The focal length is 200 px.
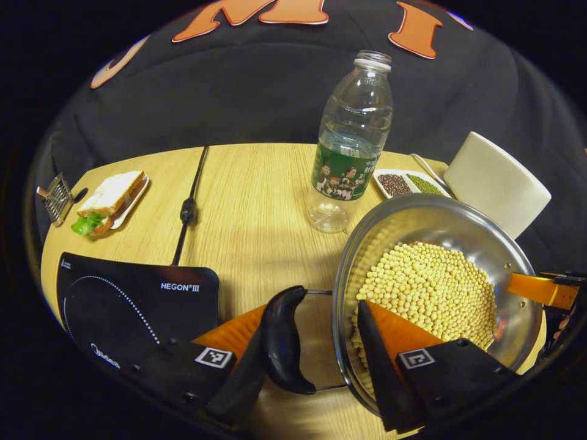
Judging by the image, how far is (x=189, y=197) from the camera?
0.247 metres

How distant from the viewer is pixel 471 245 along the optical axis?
0.547 feet

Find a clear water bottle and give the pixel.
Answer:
(354,140)

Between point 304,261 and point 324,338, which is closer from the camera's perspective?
point 324,338

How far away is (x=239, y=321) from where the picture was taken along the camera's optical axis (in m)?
0.102

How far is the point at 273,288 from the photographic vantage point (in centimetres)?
18.5

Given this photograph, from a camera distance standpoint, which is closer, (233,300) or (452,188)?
(233,300)

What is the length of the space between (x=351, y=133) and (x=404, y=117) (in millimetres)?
248

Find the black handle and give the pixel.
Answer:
(282,341)

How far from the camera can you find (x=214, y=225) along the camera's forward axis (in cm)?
23.4

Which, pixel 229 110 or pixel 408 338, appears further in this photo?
pixel 229 110

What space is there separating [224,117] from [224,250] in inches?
11.31

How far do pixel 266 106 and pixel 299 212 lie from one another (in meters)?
0.231

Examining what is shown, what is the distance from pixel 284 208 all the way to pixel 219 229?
92 mm

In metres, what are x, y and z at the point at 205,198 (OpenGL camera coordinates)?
(-0.129, 0.036, -0.262)

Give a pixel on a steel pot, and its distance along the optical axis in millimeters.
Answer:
[433, 220], 178 millimeters

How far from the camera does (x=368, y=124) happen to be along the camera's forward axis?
0.429 feet

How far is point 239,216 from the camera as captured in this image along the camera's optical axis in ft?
0.813

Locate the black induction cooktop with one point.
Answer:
(133, 305)

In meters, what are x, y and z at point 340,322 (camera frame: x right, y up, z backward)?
(0.026, -0.069, -0.098)

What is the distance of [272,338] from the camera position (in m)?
0.087

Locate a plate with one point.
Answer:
[132,205]
